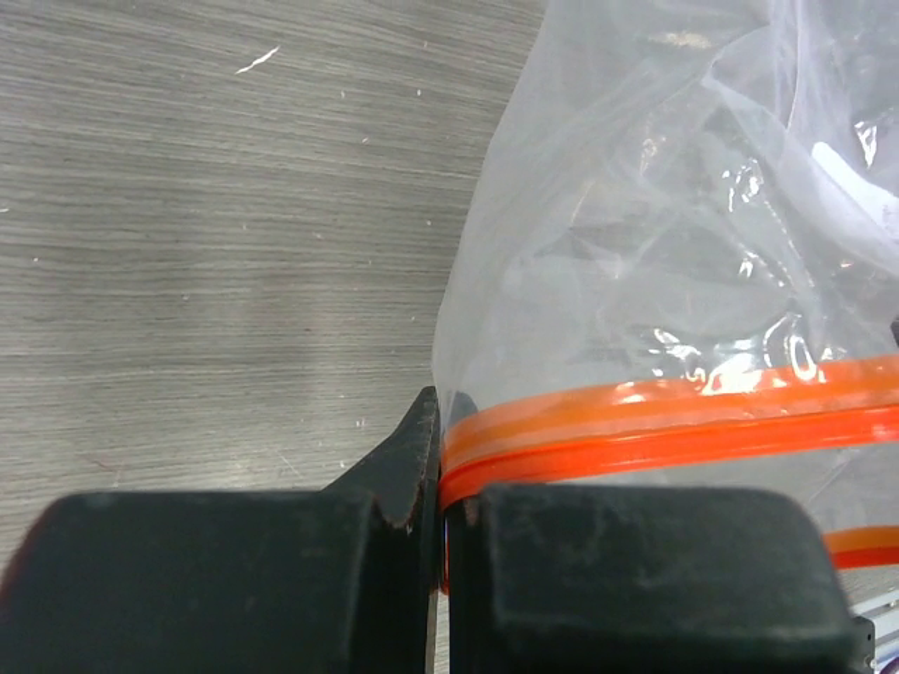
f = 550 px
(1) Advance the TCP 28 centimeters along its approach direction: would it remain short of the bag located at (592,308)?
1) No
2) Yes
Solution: 1
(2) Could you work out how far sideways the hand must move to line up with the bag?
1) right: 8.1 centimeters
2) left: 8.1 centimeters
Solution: 1
